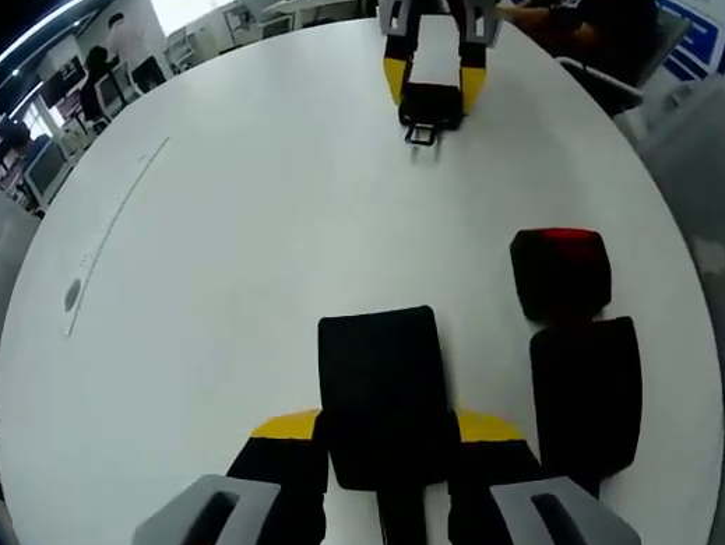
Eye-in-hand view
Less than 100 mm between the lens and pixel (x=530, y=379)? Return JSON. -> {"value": false}
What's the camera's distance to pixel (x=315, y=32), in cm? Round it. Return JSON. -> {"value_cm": 48}
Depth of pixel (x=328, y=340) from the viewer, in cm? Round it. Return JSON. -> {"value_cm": 11}
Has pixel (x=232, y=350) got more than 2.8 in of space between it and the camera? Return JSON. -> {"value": true}
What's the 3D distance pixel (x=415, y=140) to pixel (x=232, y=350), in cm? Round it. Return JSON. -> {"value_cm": 19}
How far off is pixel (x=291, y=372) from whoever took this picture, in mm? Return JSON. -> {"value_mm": 146}
